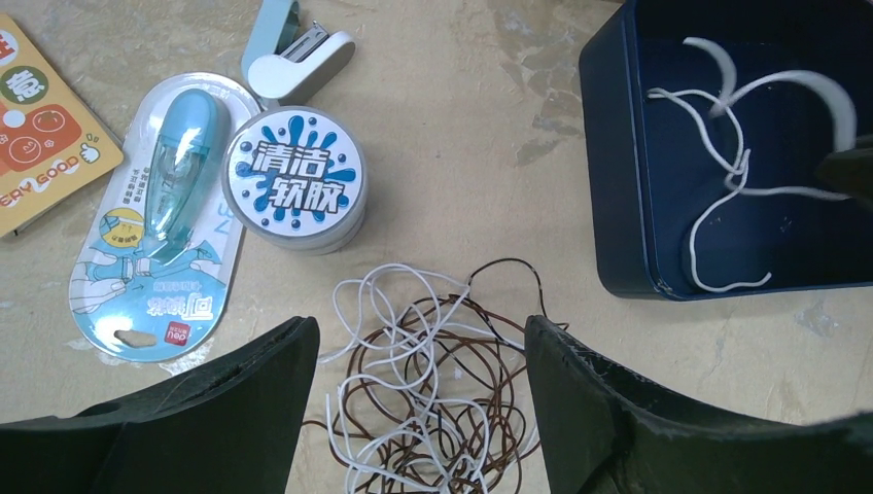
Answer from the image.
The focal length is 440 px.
**Question:** Please say if the small stapler is on the left or right of the tool.
**Answer:** It's left for the small stapler.

**Question:** how far is the hand from the correction-tape pack at the finger tips
**Answer:** About 173 mm.

**Question:** What's the distance between the gripper's fingertips and the round tin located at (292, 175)?
**Answer:** About 98 mm.

**Question:** tcp to the small stapler along the approach axis, how far
**Answer:** 172 mm more.

